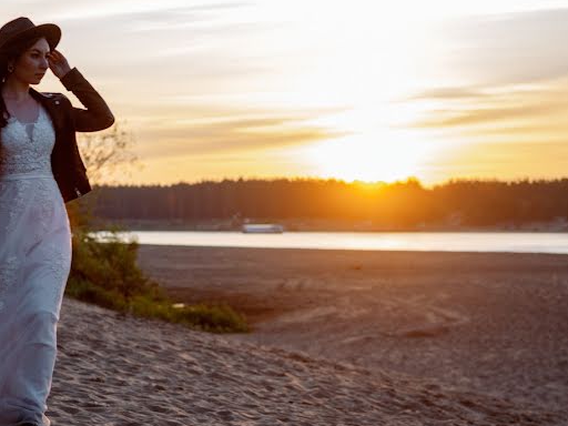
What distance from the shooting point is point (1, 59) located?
18.5 ft

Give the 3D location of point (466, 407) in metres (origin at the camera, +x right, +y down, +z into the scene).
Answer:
(2.27, 2.43, 12.17)

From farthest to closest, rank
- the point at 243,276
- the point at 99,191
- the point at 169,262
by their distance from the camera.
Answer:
1. the point at 169,262
2. the point at 243,276
3. the point at 99,191

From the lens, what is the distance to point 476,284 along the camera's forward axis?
3268 centimetres

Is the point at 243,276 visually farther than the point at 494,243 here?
No

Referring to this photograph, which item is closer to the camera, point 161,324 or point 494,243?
point 161,324

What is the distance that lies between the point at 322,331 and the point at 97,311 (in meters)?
7.81

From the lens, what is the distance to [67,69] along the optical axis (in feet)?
19.7

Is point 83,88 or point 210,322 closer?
point 83,88

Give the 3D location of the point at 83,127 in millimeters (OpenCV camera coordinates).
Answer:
(-1283, -551, 6041)

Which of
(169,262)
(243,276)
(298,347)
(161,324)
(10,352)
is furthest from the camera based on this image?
(169,262)

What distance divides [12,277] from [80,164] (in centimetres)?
86

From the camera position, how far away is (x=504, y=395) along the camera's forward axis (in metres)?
14.8

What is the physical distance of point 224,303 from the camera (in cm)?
2735

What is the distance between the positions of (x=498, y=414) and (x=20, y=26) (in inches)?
338

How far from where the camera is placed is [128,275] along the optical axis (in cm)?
2178

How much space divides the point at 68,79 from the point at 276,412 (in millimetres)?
4682

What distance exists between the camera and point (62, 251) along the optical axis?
18.8ft

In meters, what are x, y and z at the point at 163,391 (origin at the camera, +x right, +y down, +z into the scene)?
(-1.20, 1.77, 9.49)

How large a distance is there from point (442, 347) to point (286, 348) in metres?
4.27

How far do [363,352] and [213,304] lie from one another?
319 inches

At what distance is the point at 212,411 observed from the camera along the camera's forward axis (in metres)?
8.91

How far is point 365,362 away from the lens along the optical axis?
1740 cm
